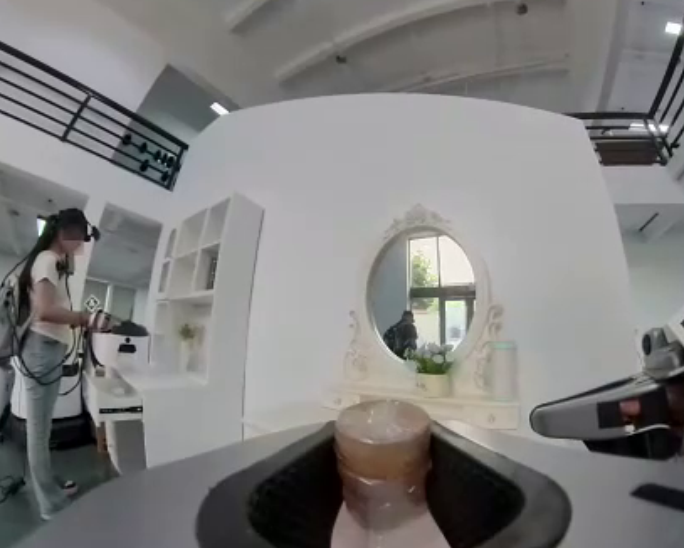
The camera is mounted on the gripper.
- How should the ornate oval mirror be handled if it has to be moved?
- Gently, supporting its frame.
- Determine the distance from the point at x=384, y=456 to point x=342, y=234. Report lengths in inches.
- 48.9 inches
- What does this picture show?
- It shows a wide-angle view of a bright white room with a gripper in the foreground, an ornate oval mirror on a vanity, white shelves, and a person standing on the left.
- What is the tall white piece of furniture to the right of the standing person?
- It is a shelving unit with open compartments.
